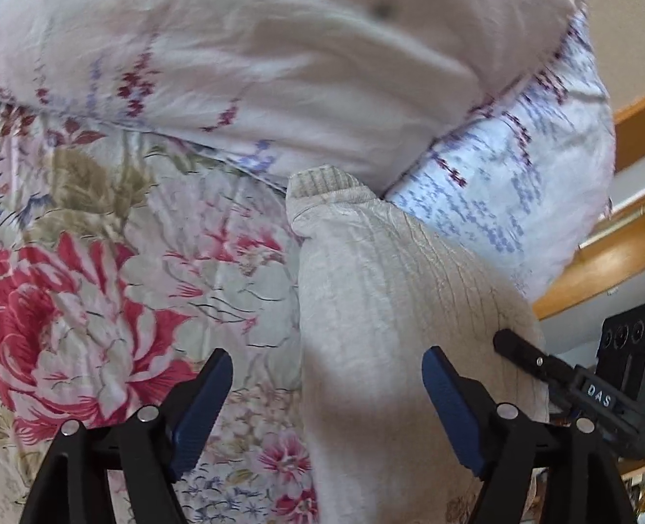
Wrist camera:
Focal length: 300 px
> I'm trying to figure out if pixel x=466, y=281 or pixel x=511, y=501 is closer to the camera. Which?
pixel x=511, y=501
> camera to pixel x=202, y=123 distance pls
156 millimeters
> What's the z-distance of pixel x=332, y=147 from the camera?
194 millimeters
> what is distance of pixel x=526, y=285 to the camera
355 millimeters
> Give the depth of pixel x=115, y=150 relative to the camera.
148 millimeters
> Let me know the depth of pixel x=291, y=484.
133 millimeters
